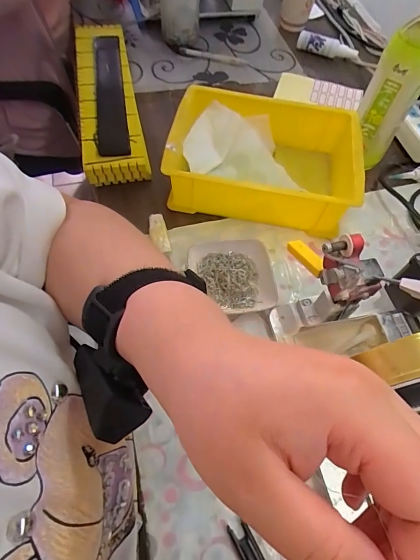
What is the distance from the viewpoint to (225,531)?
31.1 centimetres

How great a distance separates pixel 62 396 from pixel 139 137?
39.1 centimetres

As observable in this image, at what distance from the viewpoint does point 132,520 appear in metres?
0.281

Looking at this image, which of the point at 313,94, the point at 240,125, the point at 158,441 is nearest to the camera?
the point at 158,441

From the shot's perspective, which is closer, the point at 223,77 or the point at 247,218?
the point at 247,218

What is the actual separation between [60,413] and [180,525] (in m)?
0.170

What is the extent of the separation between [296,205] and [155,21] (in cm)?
50.7

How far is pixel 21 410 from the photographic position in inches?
7.85

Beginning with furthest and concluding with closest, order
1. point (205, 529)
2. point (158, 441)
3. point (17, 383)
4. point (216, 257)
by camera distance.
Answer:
1. point (216, 257)
2. point (158, 441)
3. point (205, 529)
4. point (17, 383)

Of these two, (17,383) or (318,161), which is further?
(318,161)

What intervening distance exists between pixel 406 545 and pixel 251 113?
20.85 inches

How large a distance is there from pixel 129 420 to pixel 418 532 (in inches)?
6.06

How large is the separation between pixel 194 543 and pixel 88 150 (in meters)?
0.465

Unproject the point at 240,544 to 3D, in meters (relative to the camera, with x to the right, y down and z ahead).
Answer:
(0.026, 0.228, 0.306)

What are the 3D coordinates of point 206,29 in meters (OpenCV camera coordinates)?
(-0.007, -0.508, 0.719)

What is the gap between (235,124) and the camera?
0.525 meters

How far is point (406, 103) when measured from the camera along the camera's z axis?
1.495ft

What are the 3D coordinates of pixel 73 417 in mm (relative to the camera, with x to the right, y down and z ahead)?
(-94, 95, 245)

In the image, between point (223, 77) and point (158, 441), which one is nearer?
point (158, 441)

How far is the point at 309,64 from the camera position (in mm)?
723

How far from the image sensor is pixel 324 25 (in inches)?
31.21

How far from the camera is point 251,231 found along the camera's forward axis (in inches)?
18.48

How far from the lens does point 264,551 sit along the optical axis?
0.307m
